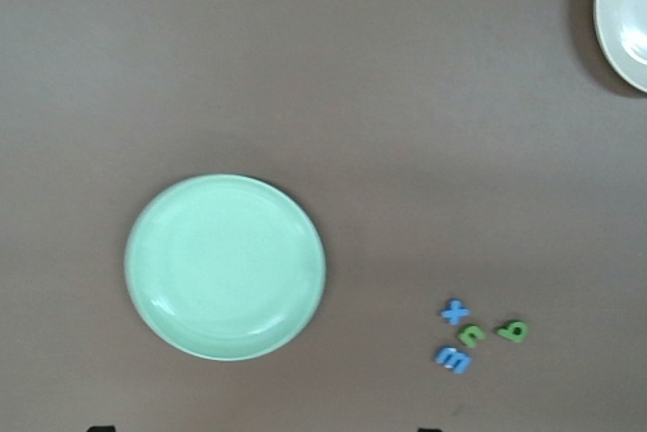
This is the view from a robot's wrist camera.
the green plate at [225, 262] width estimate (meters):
0.203
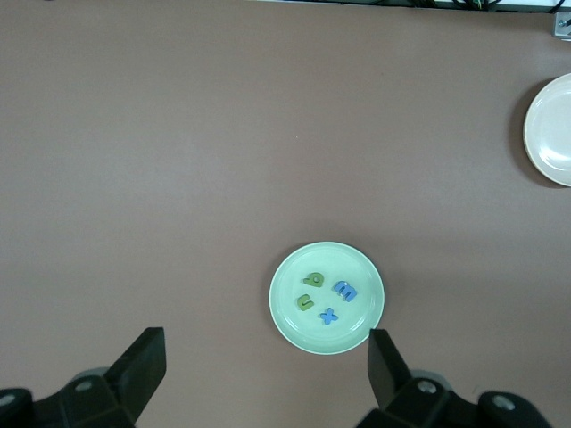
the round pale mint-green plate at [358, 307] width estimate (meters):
0.199
